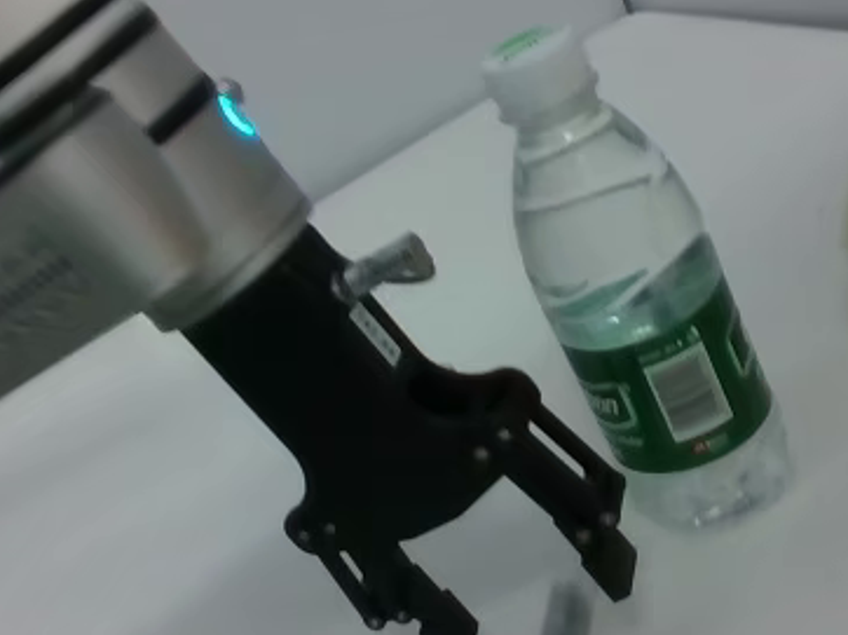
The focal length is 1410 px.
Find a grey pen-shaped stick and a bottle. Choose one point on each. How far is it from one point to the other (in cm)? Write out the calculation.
Grey pen-shaped stick: pixel (570, 610), depth ~ 47.4 cm
Bottle: pixel (617, 247), depth ~ 44.1 cm
Gap in the image plane ~ 12.0 cm
Depth gap = 47.4 - 44.1 = 3.3 cm
Distance = sqrt(gap in the image plane**2 + depth gap**2) = sqrt(12.0**2 + 3.3**2) = 12.4 cm
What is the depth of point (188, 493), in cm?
67.9
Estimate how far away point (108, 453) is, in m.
0.756
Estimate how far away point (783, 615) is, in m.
0.441
